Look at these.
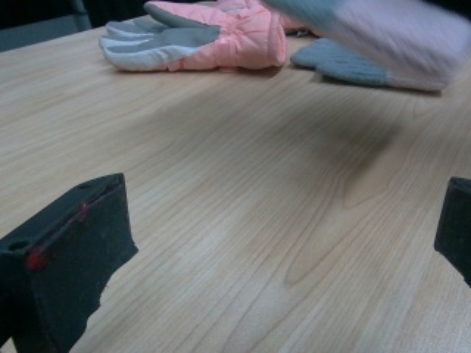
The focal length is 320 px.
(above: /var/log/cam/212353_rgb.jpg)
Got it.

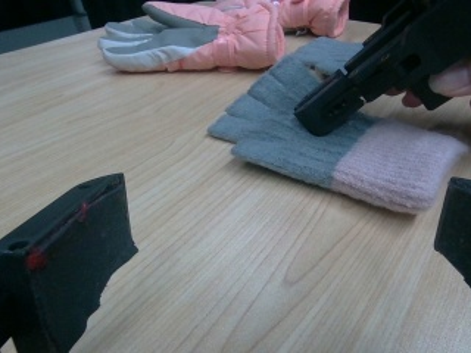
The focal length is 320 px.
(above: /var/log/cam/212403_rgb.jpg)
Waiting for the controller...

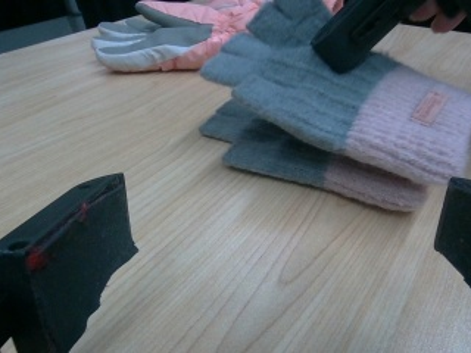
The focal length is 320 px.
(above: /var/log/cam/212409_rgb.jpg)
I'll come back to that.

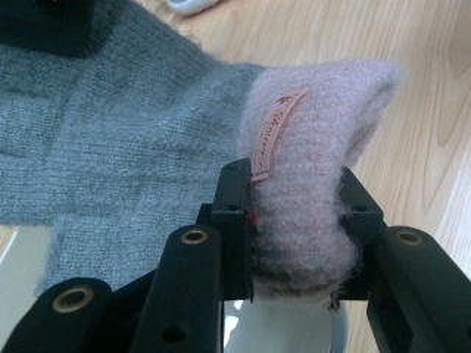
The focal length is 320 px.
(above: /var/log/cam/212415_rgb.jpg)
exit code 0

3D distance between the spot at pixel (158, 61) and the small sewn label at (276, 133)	6 centimetres.
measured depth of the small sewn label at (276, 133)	10 centimetres.
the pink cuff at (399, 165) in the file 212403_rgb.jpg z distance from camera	17 centimetres.
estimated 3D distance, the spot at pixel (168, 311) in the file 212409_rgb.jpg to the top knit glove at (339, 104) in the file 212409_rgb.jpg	13 centimetres.
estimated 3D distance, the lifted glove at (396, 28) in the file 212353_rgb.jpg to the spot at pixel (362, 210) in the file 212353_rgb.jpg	10 centimetres.
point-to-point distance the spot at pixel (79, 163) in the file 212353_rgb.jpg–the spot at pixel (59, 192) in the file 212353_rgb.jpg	3 centimetres.
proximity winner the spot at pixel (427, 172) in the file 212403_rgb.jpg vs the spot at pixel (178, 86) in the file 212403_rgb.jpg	The spot at pixel (427, 172) in the file 212403_rgb.jpg.
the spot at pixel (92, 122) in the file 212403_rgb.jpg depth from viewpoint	27 centimetres.
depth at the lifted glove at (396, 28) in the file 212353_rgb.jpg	16 centimetres.
